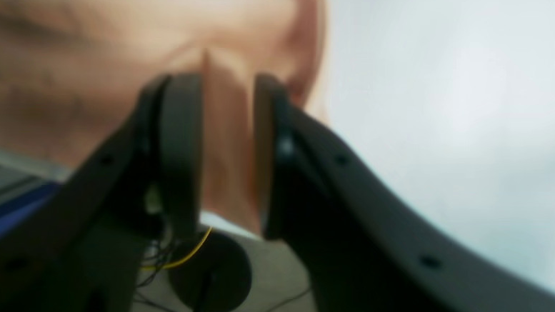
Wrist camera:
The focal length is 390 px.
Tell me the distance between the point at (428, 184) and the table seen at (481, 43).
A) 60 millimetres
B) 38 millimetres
A)

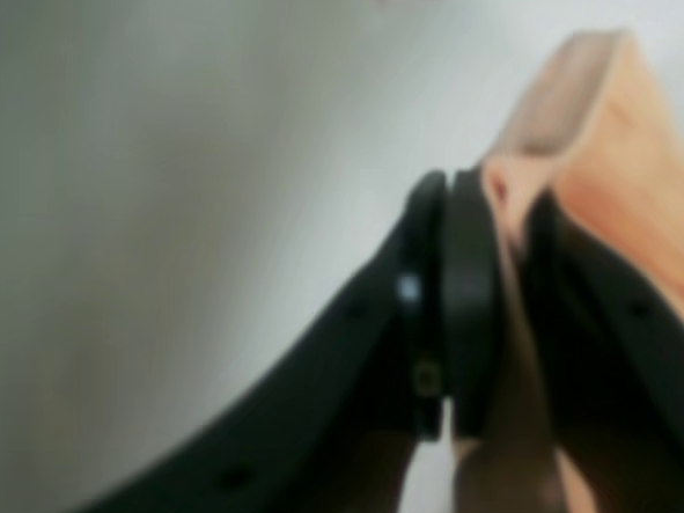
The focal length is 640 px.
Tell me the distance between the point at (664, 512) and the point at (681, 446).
10 millimetres

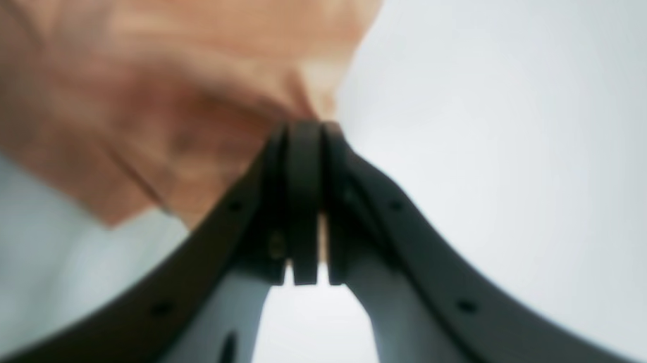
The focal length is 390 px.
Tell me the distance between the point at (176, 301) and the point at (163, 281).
6 millimetres

